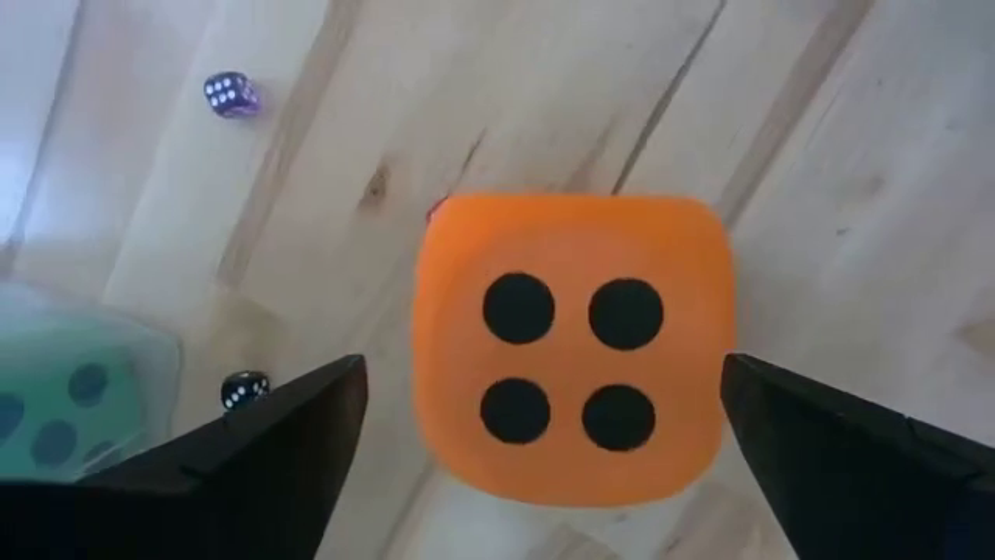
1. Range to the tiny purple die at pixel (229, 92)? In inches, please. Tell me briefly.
The tiny purple die at pixel (229, 92) sits about 7.4 inches away.
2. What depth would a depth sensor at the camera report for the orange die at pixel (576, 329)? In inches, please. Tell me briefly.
Approximately 4.7 inches.
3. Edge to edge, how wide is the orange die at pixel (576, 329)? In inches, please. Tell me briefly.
Just about 3.0 inches.
